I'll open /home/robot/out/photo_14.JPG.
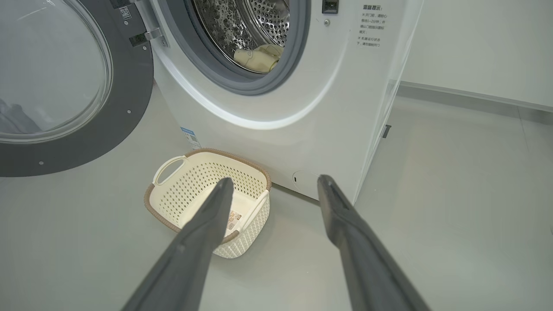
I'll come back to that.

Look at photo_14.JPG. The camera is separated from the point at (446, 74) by 75.1 cm.
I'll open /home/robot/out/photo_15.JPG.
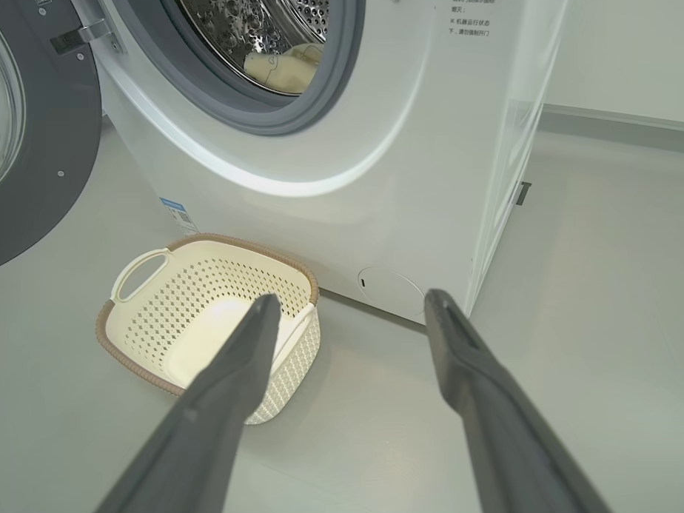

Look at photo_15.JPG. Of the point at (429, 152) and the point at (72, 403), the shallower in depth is the point at (429, 152).
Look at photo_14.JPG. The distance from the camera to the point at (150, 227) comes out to 61.7 cm.
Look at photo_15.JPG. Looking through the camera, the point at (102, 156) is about 116.3 cm away.
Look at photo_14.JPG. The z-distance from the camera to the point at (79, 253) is 58.1 cm.
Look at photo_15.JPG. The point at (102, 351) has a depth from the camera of 65.0 cm.
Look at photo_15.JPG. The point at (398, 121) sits 32.5 cm from the camera.
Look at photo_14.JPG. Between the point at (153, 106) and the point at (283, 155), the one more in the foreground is the point at (283, 155).
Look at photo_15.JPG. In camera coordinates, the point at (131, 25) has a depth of 43.1 cm.
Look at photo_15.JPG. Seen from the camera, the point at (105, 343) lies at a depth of 47.5 cm.
